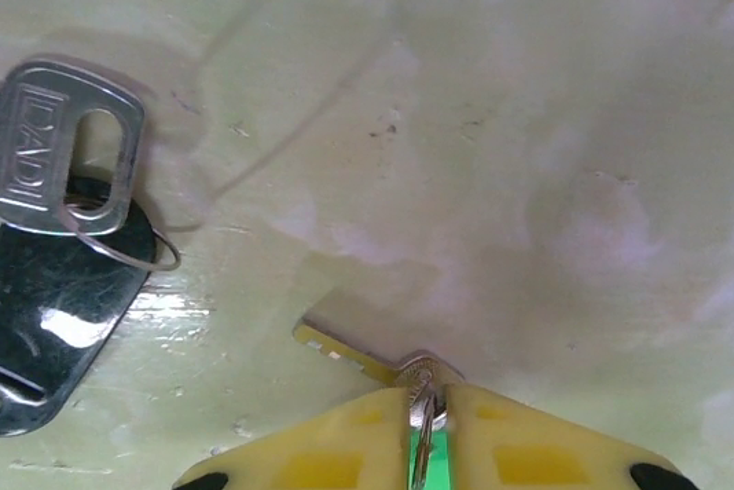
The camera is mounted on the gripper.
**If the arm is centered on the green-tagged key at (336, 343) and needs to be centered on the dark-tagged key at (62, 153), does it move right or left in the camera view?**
Left.

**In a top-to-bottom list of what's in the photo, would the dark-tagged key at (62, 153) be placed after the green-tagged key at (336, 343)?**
No.

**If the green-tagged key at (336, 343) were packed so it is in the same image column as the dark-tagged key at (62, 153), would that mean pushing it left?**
Yes.

